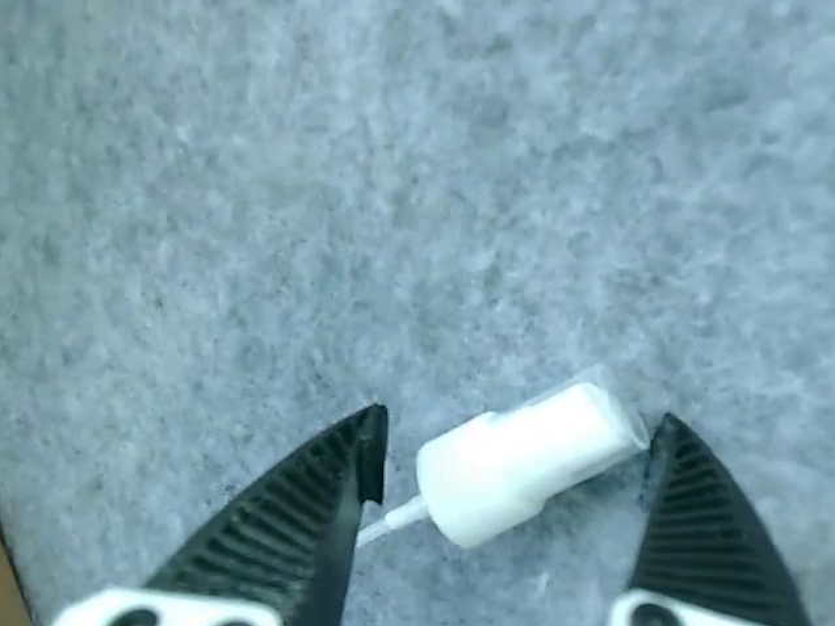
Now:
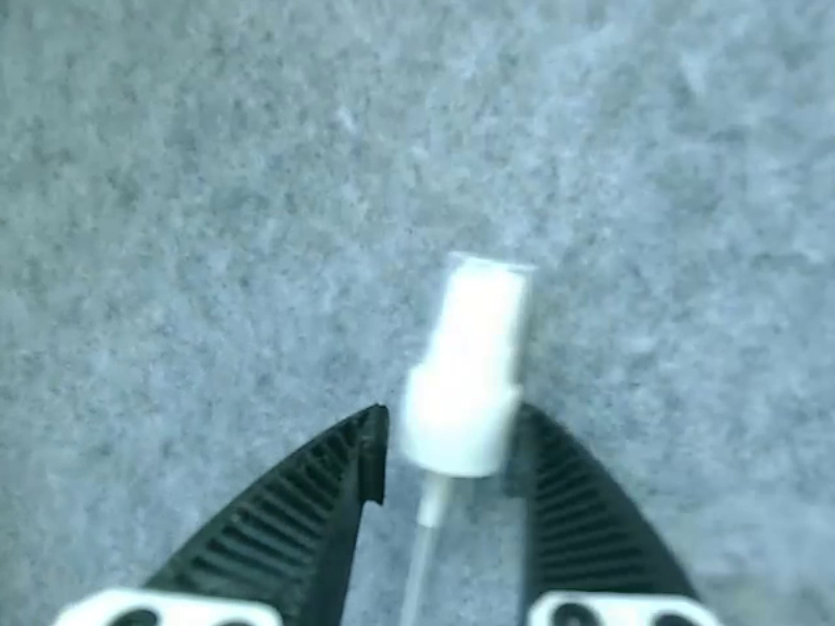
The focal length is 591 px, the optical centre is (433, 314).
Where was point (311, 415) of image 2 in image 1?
[242, 408]
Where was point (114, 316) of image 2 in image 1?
[71, 365]
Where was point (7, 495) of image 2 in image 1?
[35, 548]
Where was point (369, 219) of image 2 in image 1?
[237, 217]
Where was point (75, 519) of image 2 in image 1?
[90, 555]
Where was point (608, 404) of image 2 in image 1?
[474, 327]
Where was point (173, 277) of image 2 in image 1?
[105, 316]
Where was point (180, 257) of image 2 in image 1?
[105, 297]
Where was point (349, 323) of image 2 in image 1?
[248, 315]
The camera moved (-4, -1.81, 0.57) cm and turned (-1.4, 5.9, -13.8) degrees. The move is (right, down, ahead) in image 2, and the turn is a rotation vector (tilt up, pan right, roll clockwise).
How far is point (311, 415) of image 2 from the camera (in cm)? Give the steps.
Match in image 1: (242, 408)
Lens distortion: small
With the camera's turn undone = (242, 408) rotated by (1.4, -5.9, 13.8) degrees = (157, 339)
Shift in x = 157 - 311 = -154 px
Pixels from centre = 157 - 433 = -276 px
Depth = (focal length × move right - pixels from centre × move ahead) / shift = (591 × (-4) - (-276) × 0.57) / (-154) = (-2364 - (-157.32)) / (-154) = -2206.68 / (-154) = 14.3 cm
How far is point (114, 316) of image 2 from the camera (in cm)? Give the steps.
Match in image 1: (71, 365)
Lens distortion: small
With the camera's turn undone = (71, 365) rotated by (1.4, -5.9, 13.8) degrees = (-18, 252)
Shift in x = -18 - 114 = -132 px
Pixels from centre = -18 - 433 = -451 px
Depth = (focal length × move right - pixels from centre × move ahead) / shift = (591 × (-4) - (-451) × 0.57) / (-132) = (-2364 - (-257.07)) / (-132) = -2106.93 / (-132) = 16.0 cm
